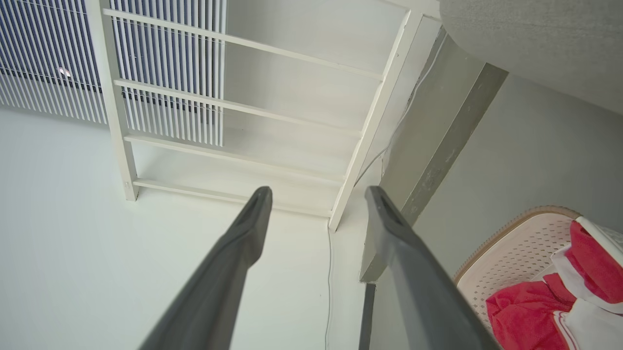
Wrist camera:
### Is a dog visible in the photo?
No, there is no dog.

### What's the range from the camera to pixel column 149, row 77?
74.3 centimeters

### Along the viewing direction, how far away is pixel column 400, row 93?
93.6 centimeters

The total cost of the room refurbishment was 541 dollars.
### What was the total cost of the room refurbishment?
541 dollars

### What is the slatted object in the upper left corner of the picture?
It is a set of window blinds.

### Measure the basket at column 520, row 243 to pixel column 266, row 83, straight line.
91.9 centimeters

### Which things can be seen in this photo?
Gripper fingers, a basket, red and white fabric, a white barred frame, blinds, a cable, walls, and a rounded grey surface.

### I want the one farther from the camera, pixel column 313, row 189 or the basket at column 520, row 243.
pixel column 313, row 189

